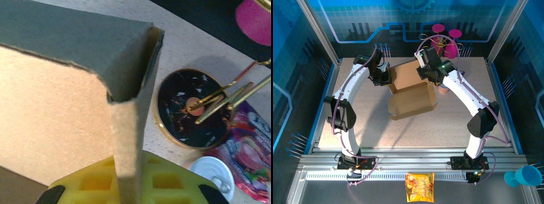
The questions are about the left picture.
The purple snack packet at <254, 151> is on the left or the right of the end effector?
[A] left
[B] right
[B] right
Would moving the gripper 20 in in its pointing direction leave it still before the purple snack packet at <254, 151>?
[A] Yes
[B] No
[B] No
